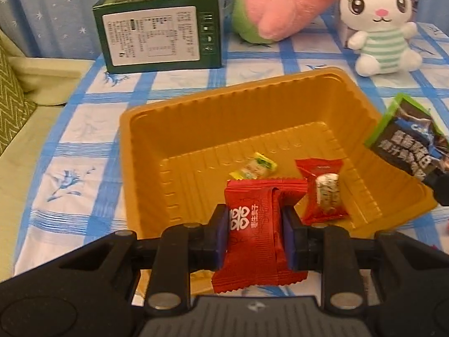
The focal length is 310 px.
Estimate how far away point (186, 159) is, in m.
0.358
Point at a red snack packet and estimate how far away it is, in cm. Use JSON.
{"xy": [254, 239], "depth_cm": 13.8}
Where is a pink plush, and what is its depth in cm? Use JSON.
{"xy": [289, 3], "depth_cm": 48.8}
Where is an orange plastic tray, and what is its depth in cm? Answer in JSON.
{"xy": [147, 139], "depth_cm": 33.2}
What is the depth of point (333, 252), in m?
0.087
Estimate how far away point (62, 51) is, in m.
1.004
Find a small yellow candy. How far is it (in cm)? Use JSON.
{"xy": [258, 166], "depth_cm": 33.4}
